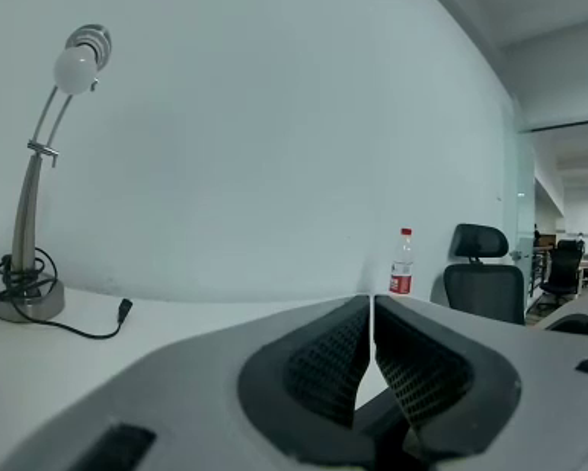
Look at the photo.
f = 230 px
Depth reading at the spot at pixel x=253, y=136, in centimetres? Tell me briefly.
Roughly 54.6 centimetres from the viewpoint.
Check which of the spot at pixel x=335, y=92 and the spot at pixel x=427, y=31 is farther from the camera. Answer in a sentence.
The spot at pixel x=427, y=31 is more distant.
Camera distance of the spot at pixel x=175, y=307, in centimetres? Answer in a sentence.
I'd say 49.5 centimetres.
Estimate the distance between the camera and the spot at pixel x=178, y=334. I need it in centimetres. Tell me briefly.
Maybe 39.9 centimetres.
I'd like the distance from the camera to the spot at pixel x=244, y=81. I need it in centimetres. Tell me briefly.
Around 51.1 centimetres.
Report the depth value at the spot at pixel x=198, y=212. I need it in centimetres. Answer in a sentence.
I'd estimate 53.0 centimetres.
